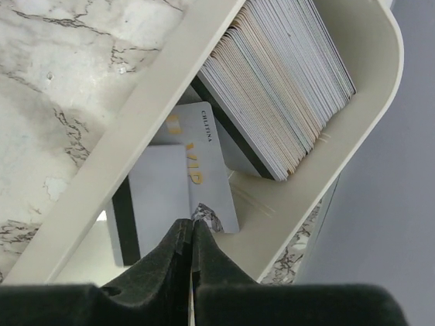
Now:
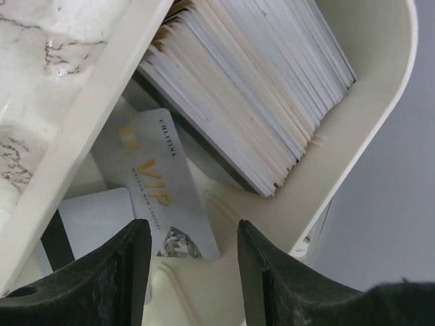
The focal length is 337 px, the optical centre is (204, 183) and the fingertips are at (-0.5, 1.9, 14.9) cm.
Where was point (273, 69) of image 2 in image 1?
[293, 78]
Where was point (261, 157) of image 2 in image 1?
[279, 148]
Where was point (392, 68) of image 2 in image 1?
[383, 86]
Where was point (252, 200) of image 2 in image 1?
[267, 184]
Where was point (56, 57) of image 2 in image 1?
[119, 58]
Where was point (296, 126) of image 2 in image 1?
[307, 125]
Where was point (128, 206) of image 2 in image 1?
[166, 182]
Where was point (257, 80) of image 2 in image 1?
[280, 86]
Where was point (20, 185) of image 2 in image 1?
[78, 160]
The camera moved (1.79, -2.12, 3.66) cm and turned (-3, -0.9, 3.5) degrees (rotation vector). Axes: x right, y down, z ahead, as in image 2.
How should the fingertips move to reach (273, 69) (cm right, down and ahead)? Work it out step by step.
In image 1: (293, 78)
Lens distortion: small
Corrected for the turn = (293, 78) rotated by (3, 0.9, -3.5) degrees = (293, 52)
Shift in x = 293 - 273 = 20 px
Pixels from centre = 293 - 204 = 89 px
Depth = (focal length · move right - pixels from centre · move ahead) / shift = (337 · 1.79 - 89 · 3.66) / 20 = (603.23 - 325.74) / 20 = 277.49 / 20 = 13.9 cm
Right of the camera = (x - centre x) · depth / focal length = (273 - 204) · 13.9 / 337 = 2.8 cm
Down from the camera = (y - centre y) · depth / focal length = (69 - 183) · 13.9 / 337 = -4.7 cm
Offset = (right, down, depth) - fingertips = (2.8, -4.7, 13.9) - (-0.5, 1.9, 14.9) = (3.3, -6.6, -1.0) cm
If I closed now, would that point be between the fingertips? no
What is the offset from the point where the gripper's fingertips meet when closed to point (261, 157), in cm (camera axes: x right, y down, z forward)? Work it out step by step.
In image 1: (279, 148)
Lens distortion: small
Corrected for the turn = (279, 148) rotated by (3, 0.9, -3.5) degrees = (282, 125)
Shift in y = 125 - 157 = -32 px
Pixels from centre = 125 - 183 = -58 px
Depth = (focal length · move down - pixels from centre · move ahead) / shift = (337 · (-2.12) - (-58) · 3.66) / (-32) = (-714.44 - (-212.28)) / (-32) = -502.16 / (-32) = 15.7 cm
Right of the camera = (x - centre x) · depth / focal length = (261 - 204) · 15.7 / 337 = 2.7 cm
Down from the camera = (y - centre y) · depth / focal length = (157 - 183) · 15.7 / 337 = -1.2 cm
Offset = (right, down, depth) - fingertips = (2.7, -1.2, 15.7) - (-0.5, 1.9, 14.9) = (3.2, -3.1, 0.8) cm
If I closed now, would that point be between the fingertips? no
